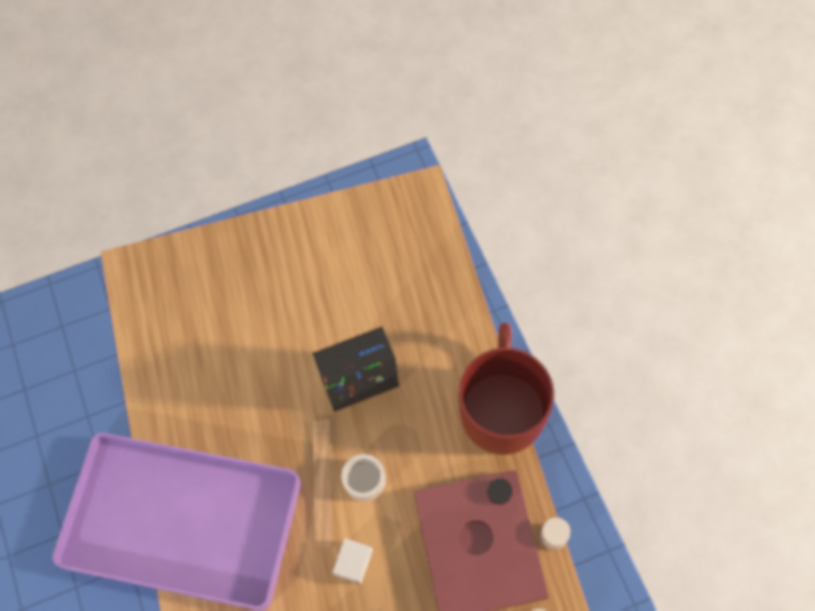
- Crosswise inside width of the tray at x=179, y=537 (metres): 0.106 m
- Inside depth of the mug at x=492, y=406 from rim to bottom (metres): 0.054 m
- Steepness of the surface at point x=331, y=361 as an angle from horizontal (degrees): 0 degrees
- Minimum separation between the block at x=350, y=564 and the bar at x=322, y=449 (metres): 0.009 m
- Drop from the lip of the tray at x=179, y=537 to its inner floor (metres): 0.014 m
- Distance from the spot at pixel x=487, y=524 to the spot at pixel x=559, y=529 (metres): 0.055 m
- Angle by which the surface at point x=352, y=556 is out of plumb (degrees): 90 degrees
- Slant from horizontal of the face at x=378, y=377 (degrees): 90 degrees
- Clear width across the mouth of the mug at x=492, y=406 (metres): 0.069 m
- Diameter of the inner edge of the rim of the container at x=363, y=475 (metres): 0.028 m
